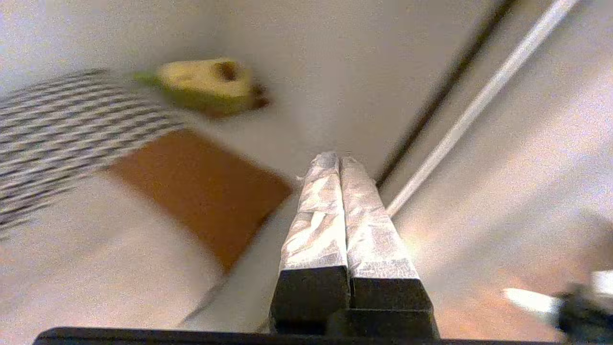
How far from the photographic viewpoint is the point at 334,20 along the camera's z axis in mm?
495

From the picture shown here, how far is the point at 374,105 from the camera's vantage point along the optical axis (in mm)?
524

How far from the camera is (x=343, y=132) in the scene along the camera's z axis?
0.59 metres

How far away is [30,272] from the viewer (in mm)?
314

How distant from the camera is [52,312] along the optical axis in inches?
11.78

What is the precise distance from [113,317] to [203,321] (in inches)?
4.46

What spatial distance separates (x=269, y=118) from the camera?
0.68m

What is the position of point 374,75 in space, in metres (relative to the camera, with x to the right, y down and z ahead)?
(0.107, -0.160, 0.497)

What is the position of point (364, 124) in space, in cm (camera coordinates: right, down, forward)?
(10.1, -9.2, 55.3)

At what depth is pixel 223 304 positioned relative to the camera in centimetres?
41.9

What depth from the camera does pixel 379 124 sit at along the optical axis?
0.54 metres

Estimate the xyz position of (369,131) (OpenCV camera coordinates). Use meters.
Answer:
(0.111, -0.079, 0.553)

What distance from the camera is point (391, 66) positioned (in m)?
0.48
